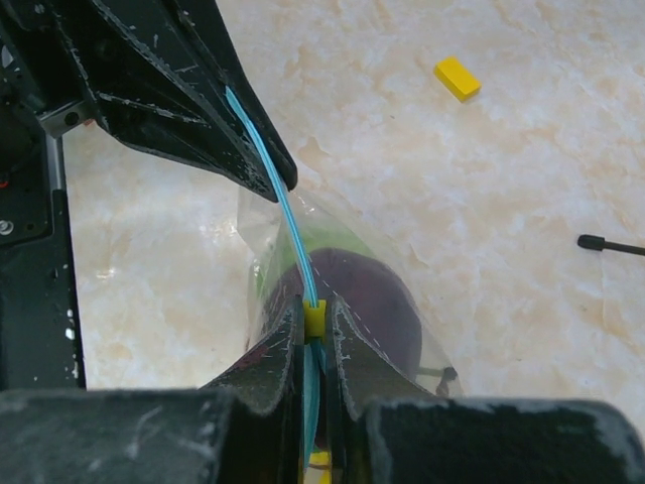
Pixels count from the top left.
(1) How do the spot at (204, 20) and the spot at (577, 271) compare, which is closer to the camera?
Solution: The spot at (204, 20).
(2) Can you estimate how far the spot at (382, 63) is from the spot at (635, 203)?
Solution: 30.3 cm.
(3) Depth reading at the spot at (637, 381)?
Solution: 36.9 cm.
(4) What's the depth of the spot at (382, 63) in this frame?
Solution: 49.0 cm.
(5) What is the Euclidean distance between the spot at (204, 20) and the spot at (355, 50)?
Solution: 38.3 cm.
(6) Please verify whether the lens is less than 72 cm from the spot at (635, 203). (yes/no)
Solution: Yes.
